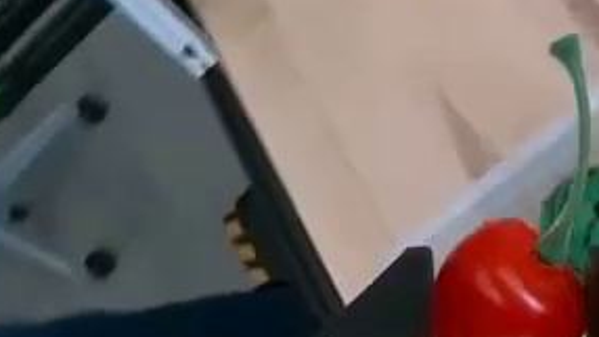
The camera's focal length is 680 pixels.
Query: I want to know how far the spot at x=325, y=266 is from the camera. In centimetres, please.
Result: Its depth is about 43.4 centimetres.
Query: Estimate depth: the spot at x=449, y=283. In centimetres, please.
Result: 10.0 centimetres, roughly.
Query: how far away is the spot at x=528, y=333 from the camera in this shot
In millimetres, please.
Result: 93 millimetres.
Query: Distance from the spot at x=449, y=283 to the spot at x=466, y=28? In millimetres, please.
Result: Around 324 millimetres, point to point.
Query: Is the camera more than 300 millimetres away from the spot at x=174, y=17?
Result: Yep.
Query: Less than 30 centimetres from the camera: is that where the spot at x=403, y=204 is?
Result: Nope.
